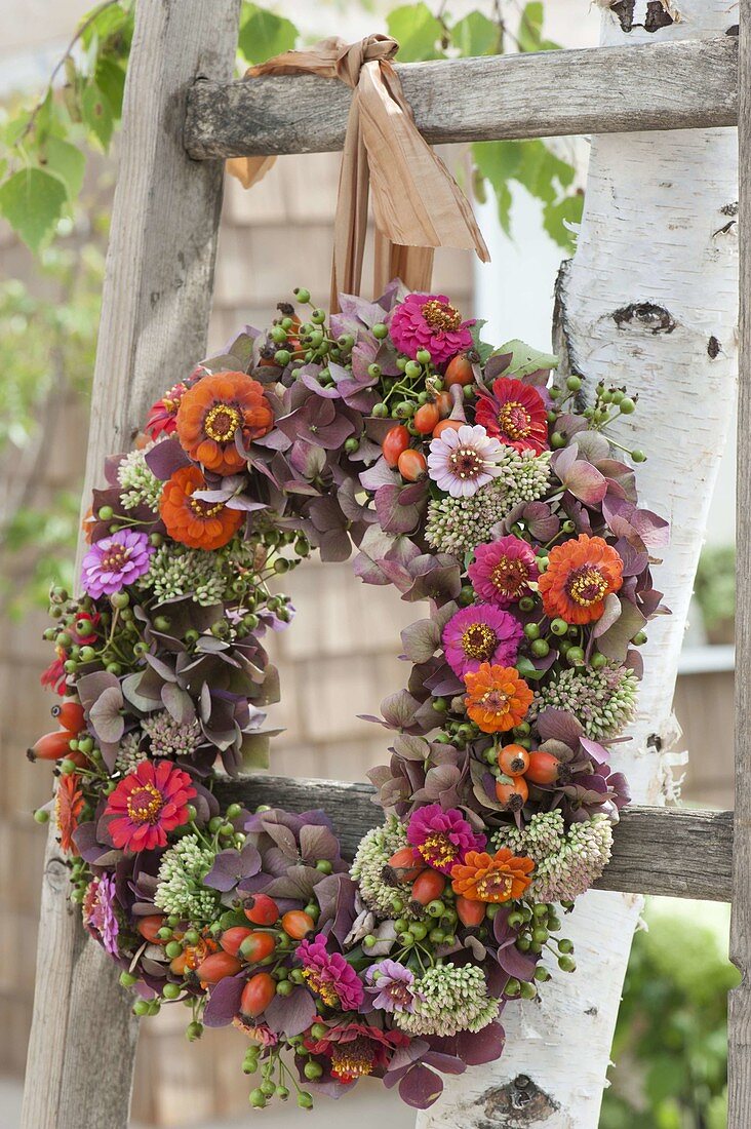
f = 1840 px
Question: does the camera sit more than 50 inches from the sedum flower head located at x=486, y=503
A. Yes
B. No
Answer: B

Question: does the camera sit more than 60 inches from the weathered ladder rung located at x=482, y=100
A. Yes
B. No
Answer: B

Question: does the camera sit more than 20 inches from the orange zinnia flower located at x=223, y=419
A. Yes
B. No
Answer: A

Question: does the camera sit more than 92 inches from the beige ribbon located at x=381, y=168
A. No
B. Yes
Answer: A

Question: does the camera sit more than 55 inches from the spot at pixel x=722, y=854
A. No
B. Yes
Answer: A

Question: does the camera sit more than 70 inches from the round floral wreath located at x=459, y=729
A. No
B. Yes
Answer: A

